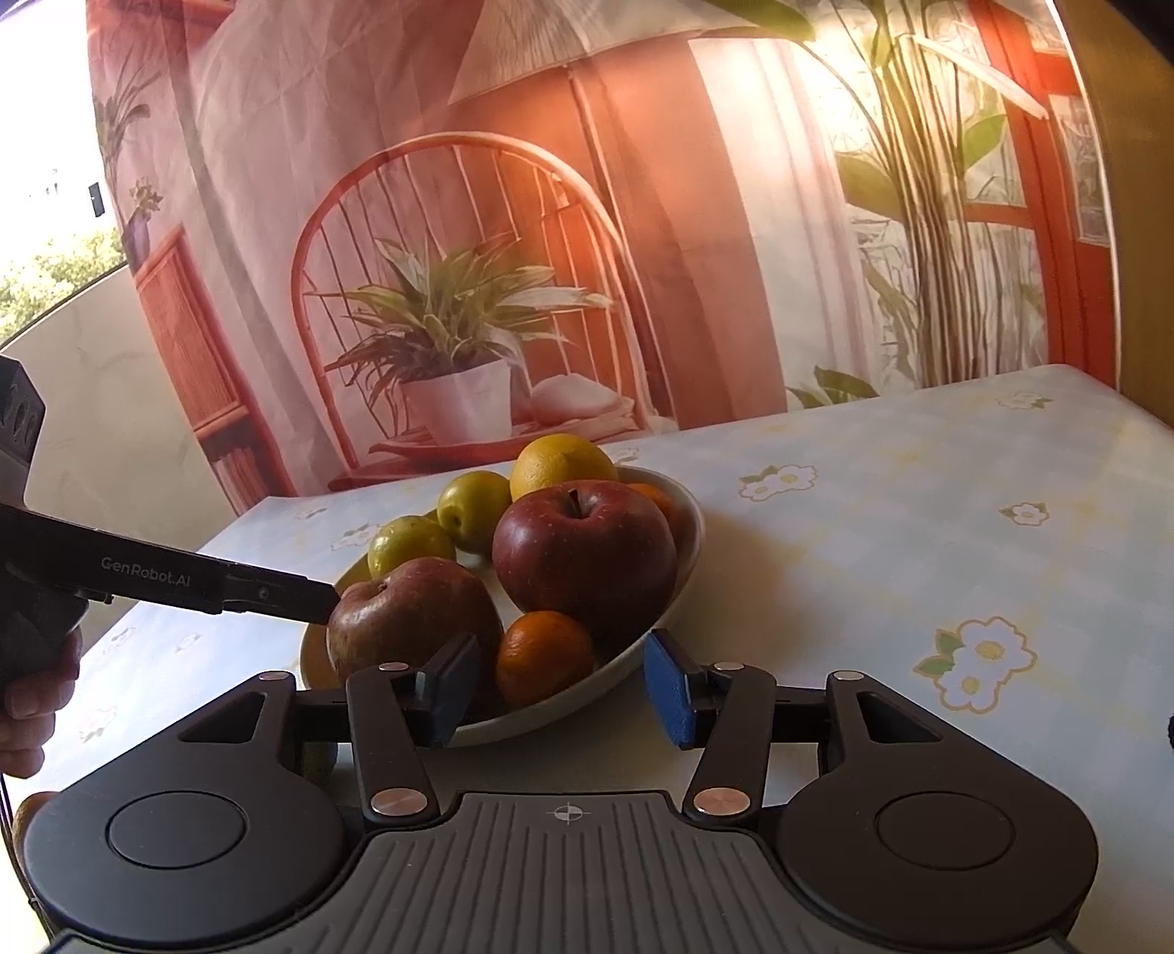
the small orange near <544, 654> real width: 3 centimeters
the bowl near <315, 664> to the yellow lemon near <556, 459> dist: 15 centimeters
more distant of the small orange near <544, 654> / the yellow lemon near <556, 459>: The yellow lemon
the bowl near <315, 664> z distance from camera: 22 centimeters
